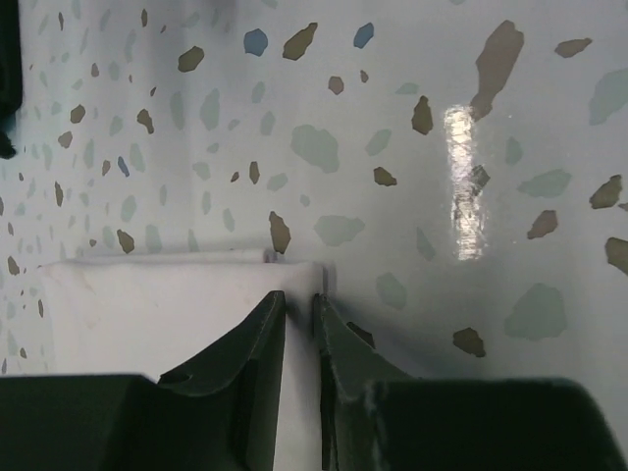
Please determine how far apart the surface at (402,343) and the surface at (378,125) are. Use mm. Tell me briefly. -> Measured point to point, the surface at (402,343) and the surface at (378,125) are 82 mm apart.
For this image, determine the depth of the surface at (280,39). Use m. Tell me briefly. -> The distance between the lens and the surface at (280,39) is 0.169 m.
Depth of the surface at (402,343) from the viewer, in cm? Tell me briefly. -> The surface at (402,343) sits 13.9 cm from the camera.
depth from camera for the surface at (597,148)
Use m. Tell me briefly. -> Measured from the camera, the surface at (597,148) is 0.108 m away.
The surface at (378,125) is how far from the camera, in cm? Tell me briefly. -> From where the picture was taken, the surface at (378,125) is about 14.4 cm away.
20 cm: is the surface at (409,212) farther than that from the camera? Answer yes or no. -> No
